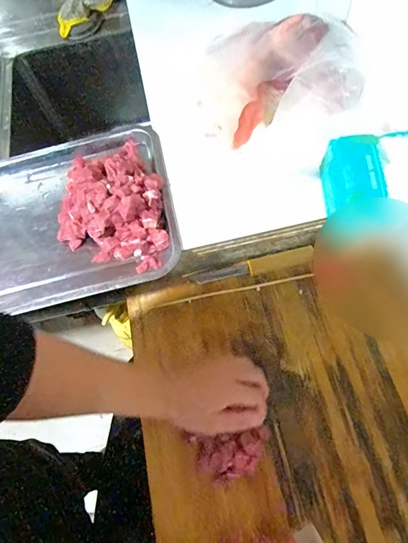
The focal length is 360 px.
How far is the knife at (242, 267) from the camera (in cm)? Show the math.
Edges: (188, 281), (312, 253)
Actual size across the line of sight: about 18.1 cm
Size in the image = sqrt((312 - 188)^2 + (281 - 253)^2) = 127 px
Distance from the camera = focal length * actual size / size in the image = 360 * 18.1 / 127 = 51.3 cm
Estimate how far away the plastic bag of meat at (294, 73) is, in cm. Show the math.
Edges: (210, 97), (353, 45)
Actual size across the line of sight: about 20.8 cm
Size in the image = sqrt((353 - 210)^2 + (97 - 45)^2) = 152 px
Distance from the camera = focal length * actual size / size in the image = 360 * 20.8 / 152 = 49.3 cm
